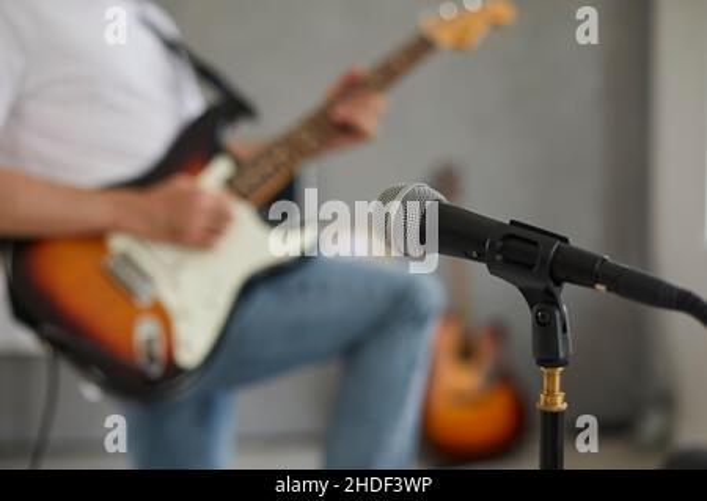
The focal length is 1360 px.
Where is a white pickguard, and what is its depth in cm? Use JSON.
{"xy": [211, 270], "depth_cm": 198.1}
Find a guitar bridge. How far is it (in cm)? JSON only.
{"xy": [131, 278], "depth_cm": 194.9}
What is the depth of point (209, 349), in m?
1.965
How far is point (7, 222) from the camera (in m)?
1.907
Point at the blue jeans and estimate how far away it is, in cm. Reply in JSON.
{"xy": [300, 338], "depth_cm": 198.4}
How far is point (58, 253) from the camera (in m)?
1.937
